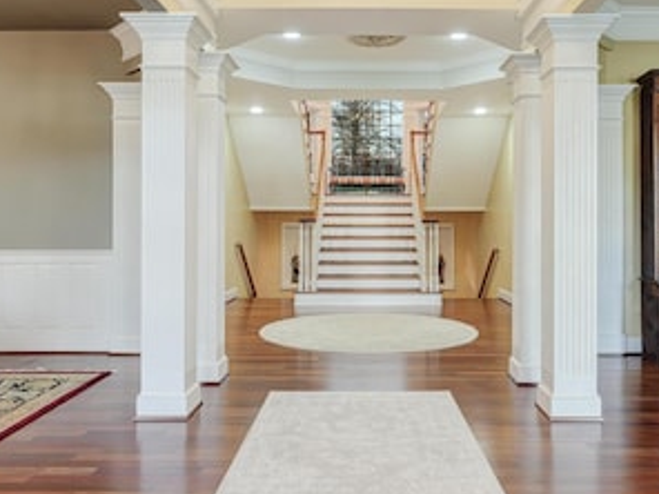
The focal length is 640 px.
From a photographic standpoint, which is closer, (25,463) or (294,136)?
(25,463)

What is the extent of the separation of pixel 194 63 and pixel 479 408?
288 cm

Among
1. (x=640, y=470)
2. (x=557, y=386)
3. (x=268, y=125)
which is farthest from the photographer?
(x=268, y=125)

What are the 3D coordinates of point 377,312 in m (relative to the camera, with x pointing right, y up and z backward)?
(0.65, -0.84, -8.25)

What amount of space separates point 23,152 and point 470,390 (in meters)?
4.37

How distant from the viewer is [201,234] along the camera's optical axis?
4.80m

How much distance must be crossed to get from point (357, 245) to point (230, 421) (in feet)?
21.3

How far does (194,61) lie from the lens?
4.20 meters

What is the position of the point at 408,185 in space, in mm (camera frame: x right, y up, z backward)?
(1507, 1145, -11801)

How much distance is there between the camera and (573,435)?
11.4ft

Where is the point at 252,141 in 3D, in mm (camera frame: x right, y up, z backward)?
(-1107, 1578, -9589)

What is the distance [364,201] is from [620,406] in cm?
761

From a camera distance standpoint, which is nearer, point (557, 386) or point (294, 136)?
point (557, 386)

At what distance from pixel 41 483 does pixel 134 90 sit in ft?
11.7

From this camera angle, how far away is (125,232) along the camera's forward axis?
5.77m

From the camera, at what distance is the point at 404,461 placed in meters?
3.11

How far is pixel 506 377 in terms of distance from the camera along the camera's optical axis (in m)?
4.82

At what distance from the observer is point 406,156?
12.2 m

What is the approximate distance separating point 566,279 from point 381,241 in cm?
649

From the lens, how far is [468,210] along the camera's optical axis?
34.2 ft

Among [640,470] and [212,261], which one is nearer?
[640,470]

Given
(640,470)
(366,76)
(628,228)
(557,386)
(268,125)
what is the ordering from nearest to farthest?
(640,470) → (557,386) → (628,228) → (366,76) → (268,125)

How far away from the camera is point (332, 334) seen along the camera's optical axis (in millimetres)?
6618
